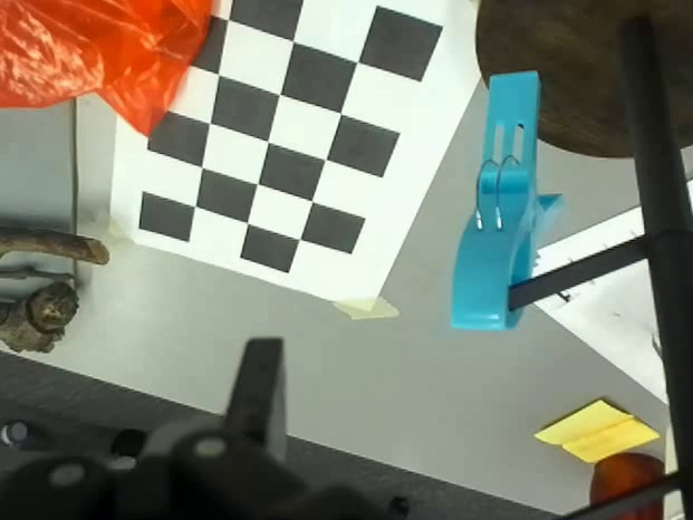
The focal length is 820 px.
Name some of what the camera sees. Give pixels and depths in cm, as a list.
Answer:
- stand (681, 298): 29.5 cm
- clip (508, 203): 34.5 cm

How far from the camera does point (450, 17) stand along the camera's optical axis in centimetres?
45.9

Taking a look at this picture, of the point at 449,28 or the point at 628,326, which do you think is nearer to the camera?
the point at 449,28

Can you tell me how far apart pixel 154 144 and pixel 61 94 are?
71 mm

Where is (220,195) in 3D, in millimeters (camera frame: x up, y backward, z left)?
(46, -591, 91)

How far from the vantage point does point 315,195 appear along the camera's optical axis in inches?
22.63

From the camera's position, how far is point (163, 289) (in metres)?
0.681

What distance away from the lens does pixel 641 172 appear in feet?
1.158

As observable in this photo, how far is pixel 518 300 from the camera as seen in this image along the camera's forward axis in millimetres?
323

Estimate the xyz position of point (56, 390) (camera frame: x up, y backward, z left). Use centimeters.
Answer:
(-36.8, -230.9, 82.0)

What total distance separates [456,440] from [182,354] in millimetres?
267

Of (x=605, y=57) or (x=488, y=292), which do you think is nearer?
(x=488, y=292)

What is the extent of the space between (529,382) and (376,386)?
0.134 m

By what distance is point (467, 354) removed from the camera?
0.672m

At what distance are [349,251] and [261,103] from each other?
139mm

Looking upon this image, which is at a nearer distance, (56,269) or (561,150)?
(561,150)

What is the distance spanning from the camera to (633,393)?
0.668 metres

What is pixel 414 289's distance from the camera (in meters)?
0.627
